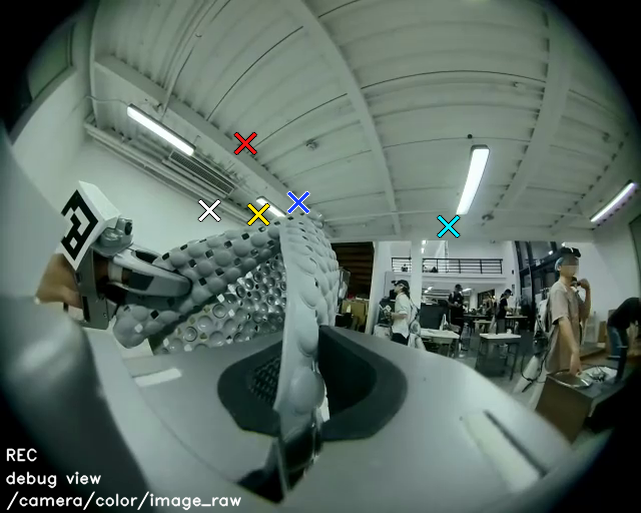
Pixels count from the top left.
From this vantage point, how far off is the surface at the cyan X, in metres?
about 2.46 meters
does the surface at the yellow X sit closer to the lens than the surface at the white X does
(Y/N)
N
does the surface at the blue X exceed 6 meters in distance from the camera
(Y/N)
N
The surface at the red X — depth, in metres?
about 1.59 meters
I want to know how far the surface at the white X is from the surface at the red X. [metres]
about 1.78 meters
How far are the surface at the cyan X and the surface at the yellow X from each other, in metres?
about 4.22 meters
